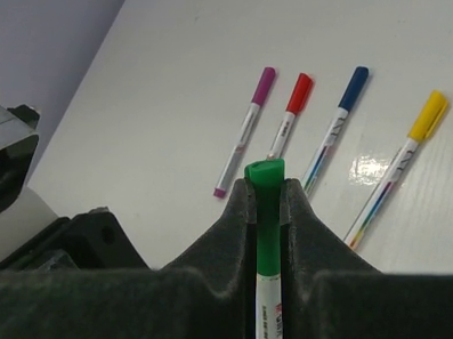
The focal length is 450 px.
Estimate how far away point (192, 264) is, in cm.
8.0
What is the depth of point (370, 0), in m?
0.431
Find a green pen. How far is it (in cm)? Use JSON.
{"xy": [264, 175], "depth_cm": 13.6}
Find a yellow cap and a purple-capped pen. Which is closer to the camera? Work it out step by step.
Yellow cap: at (437, 104), depth ≈ 33.3 cm
Purple-capped pen: at (269, 73), depth ≈ 45.7 cm
Comparison: 33.3 < 45.7
Closer: yellow cap
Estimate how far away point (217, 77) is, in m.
0.519
